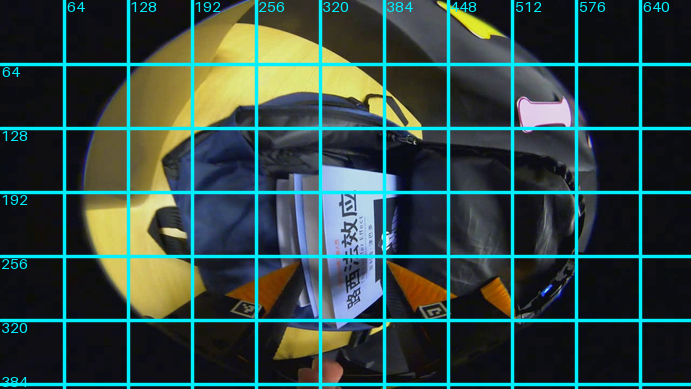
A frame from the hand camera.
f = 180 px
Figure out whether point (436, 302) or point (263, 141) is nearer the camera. Point (436, 302)
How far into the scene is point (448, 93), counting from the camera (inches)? Roughly 12.2 inches
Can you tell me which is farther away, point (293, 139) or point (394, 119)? Point (394, 119)
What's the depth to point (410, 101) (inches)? Roughly 16.1 inches
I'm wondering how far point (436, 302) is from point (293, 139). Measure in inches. Roughly 7.0 inches
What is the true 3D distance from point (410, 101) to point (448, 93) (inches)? Roughly 5.1 inches
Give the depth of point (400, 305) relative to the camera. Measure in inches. Roughly 2.9 inches
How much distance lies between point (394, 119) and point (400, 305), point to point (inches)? Roughly 17.4 inches
